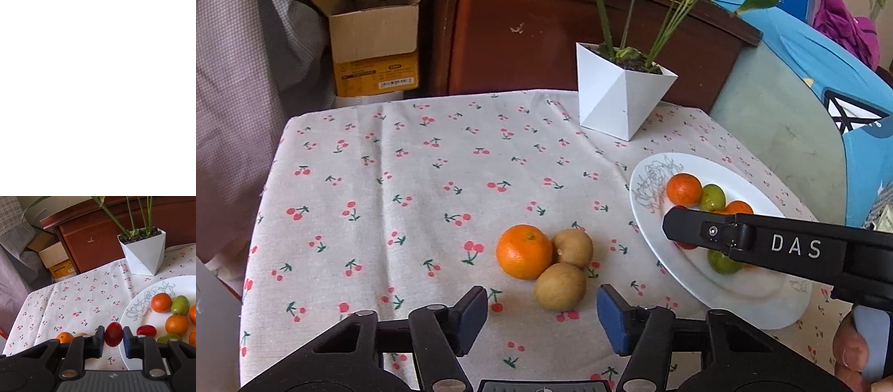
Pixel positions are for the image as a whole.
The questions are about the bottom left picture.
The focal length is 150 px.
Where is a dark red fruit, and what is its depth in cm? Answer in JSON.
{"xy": [113, 334], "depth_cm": 13.1}
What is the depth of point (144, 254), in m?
0.270
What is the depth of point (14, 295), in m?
0.462
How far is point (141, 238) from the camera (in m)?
0.261
